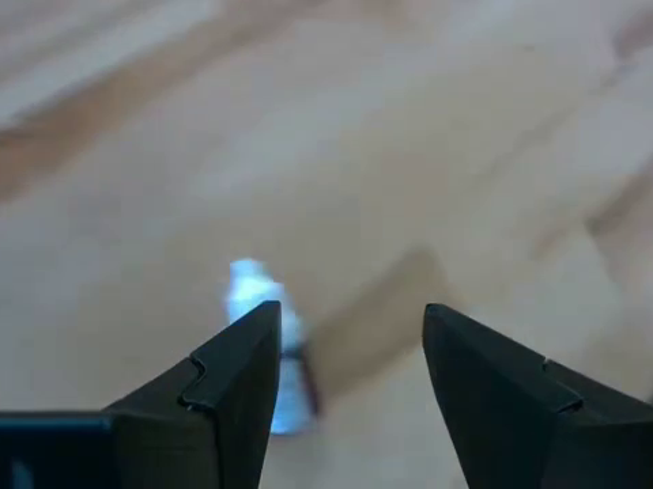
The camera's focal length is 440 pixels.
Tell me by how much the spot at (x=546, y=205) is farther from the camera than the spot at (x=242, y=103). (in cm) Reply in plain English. In this image, the spot at (x=546, y=205) is behind the spot at (x=242, y=103) by roughly 4.7 cm.
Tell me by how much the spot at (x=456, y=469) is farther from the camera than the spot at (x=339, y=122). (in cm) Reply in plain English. In this image, the spot at (x=456, y=469) is behind the spot at (x=339, y=122) by roughly 2.3 cm.
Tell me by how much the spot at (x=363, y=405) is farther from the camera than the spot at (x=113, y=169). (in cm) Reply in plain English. In this image, the spot at (x=363, y=405) is behind the spot at (x=113, y=169) by roughly 3.1 cm.
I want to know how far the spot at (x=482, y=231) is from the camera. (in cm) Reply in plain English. The spot at (x=482, y=231) sits 16.9 cm from the camera.
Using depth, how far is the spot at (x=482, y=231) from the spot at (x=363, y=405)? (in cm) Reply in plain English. The segment joining the spot at (x=482, y=231) and the spot at (x=363, y=405) has a length of 7.8 cm.
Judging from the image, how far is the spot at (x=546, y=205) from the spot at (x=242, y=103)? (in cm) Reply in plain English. The distance of the spot at (x=546, y=205) from the spot at (x=242, y=103) is about 12.7 cm.
